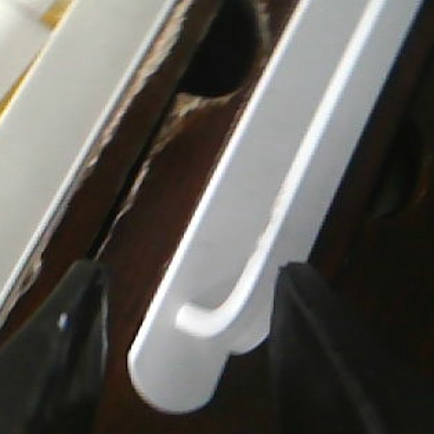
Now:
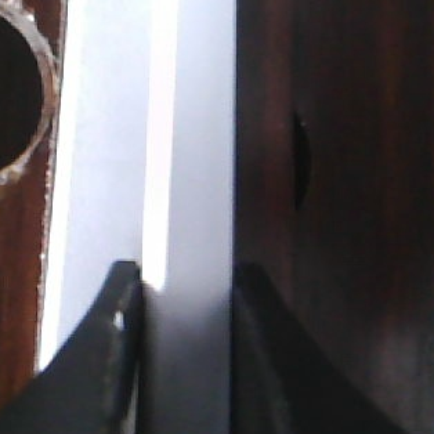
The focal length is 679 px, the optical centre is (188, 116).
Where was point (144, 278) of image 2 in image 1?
moved
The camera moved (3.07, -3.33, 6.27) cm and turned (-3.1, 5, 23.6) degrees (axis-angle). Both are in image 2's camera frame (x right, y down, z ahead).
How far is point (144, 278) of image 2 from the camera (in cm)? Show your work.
Match in image 1: it moved, so can't triangulate
Depth by eye ≈ 10.3 cm
